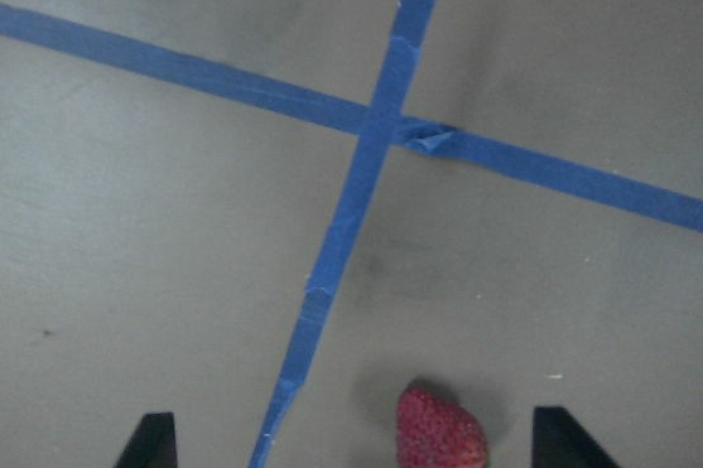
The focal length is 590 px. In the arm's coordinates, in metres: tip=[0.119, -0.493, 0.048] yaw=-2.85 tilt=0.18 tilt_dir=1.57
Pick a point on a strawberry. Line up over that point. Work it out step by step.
Strawberry: pixel (439, 438)
Spot straight below the gripper: (348, 332)
Error right in the picture: about 0.030 m
Error up in the picture: about -0.029 m
Picture right, in the arm's axes = (cos(yaw), sin(yaw)) = (cos(-2.85), sin(-2.85)) = (-0.958, -0.287)
Picture up, in the arm's axes = (-sin(yaw), cos(yaw)) = (0.287, -0.958)
Move = error right * picture right + error up * picture up = 0.030 * (-0.958, -0.287) + (-0.029) * (0.287, -0.958) = (-0.037, 0.019) m
Target = tip + move = (0.119, -0.493) + (-0.037, 0.019) = (0.082, -0.474) m
Distance to move = sqrt((-0.037)^2 + 0.019^2) = 0.042 m
Lined up before moving (within 0.02 m)? 0.042 >= 0.02, so no
